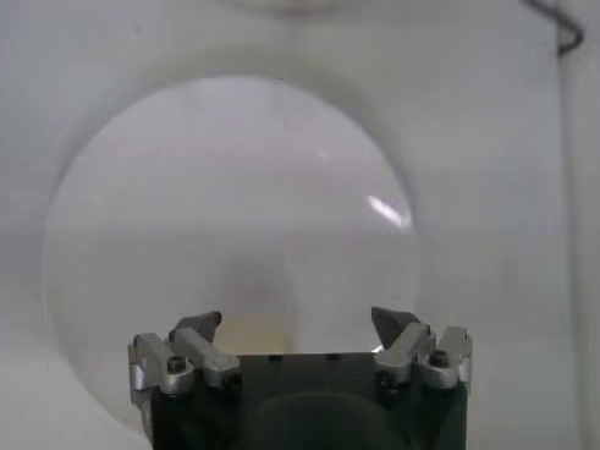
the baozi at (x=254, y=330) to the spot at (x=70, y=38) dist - 31.1 centimeters
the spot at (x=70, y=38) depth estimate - 35.8 centimeters
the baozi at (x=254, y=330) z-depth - 34.8 centimeters
